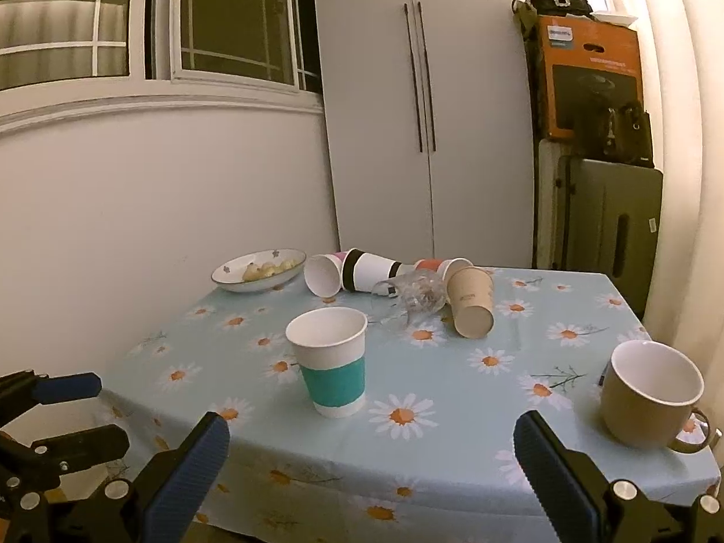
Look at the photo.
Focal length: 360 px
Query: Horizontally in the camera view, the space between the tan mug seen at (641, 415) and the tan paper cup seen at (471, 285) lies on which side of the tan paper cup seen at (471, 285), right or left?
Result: Right
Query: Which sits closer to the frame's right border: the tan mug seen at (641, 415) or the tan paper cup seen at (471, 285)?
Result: The tan mug
